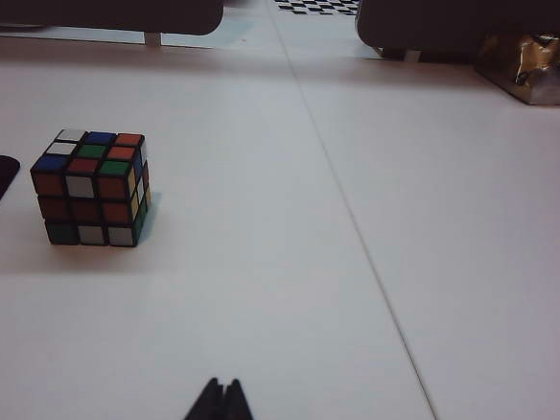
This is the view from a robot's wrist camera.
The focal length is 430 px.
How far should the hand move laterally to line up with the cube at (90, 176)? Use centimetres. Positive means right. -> -10.2
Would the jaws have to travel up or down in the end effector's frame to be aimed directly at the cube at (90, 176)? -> down
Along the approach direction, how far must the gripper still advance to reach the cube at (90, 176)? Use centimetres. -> 17.7
